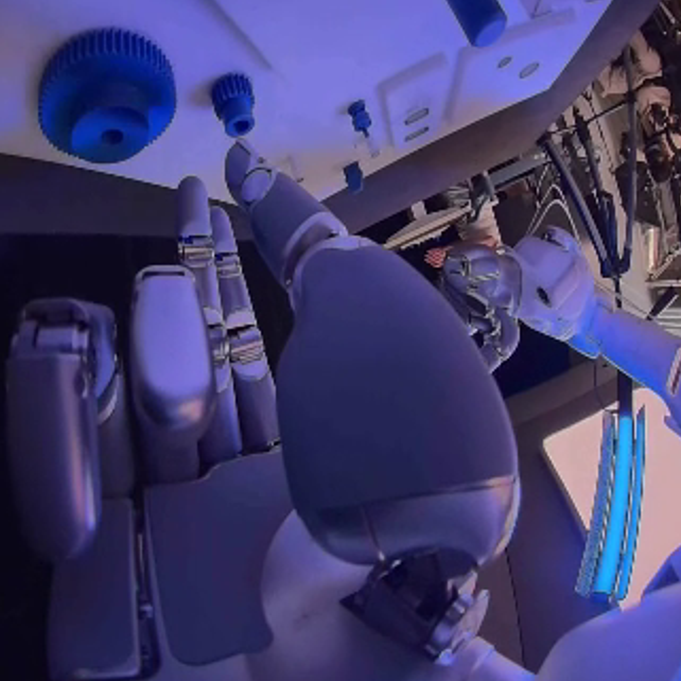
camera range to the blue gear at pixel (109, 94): 61 mm
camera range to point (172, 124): 115 mm
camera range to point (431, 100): 196 mm
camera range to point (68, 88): 51 mm
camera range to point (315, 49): 106 mm
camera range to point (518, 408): 2831 mm
